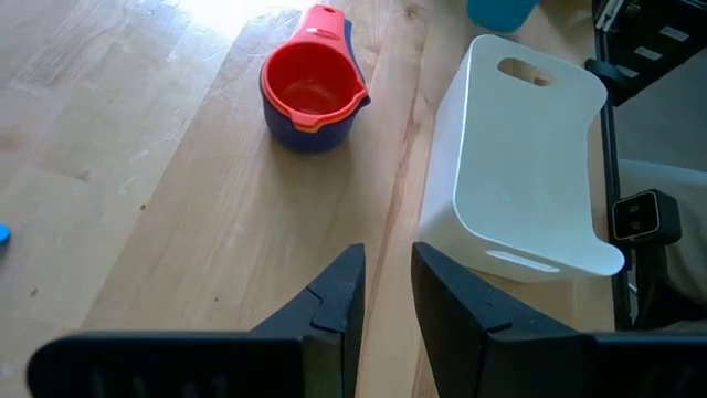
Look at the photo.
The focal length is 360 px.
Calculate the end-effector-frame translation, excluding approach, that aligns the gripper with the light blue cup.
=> right 0.156 meters, up 0.119 meters
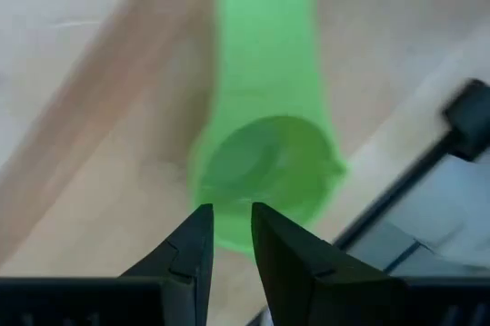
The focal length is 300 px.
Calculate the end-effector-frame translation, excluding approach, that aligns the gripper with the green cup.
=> right 0.018 meters, up 0.013 meters
